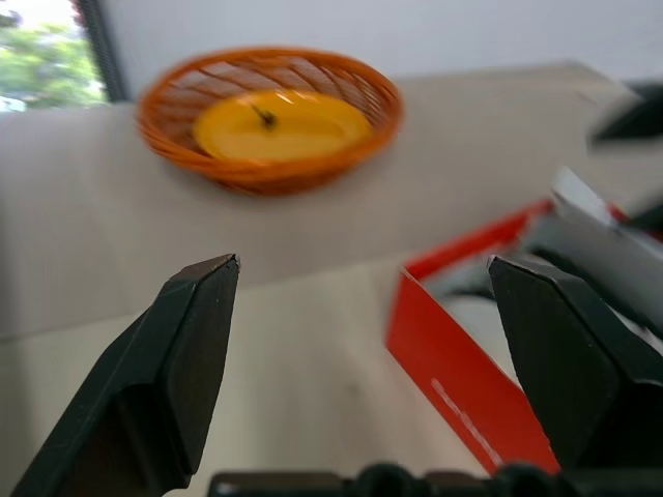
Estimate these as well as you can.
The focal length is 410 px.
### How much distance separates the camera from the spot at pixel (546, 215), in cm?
28.4

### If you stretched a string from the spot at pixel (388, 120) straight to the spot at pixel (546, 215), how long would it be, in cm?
20.6

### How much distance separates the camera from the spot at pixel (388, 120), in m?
0.432

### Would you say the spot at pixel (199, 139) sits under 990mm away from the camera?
Yes.

